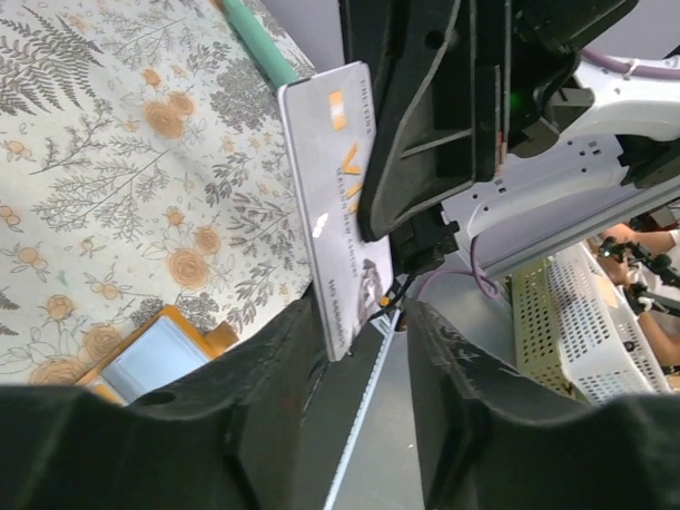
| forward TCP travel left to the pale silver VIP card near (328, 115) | 37 millimetres |
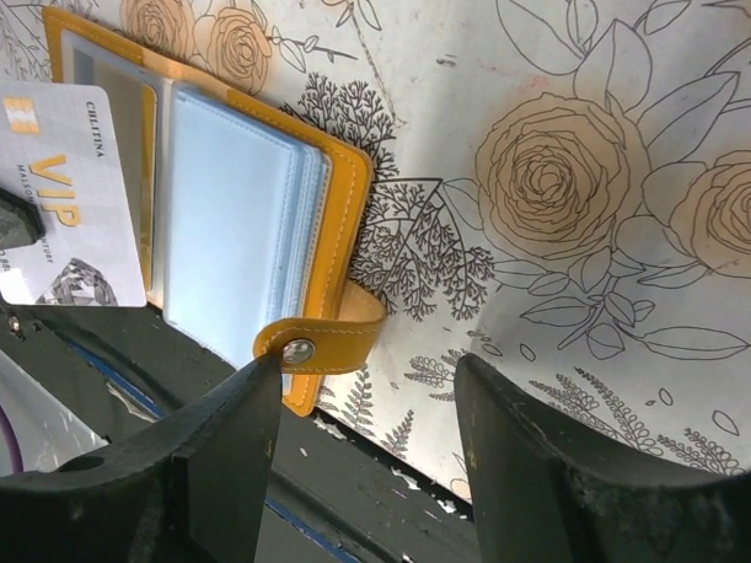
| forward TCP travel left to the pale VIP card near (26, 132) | 67 millimetres |
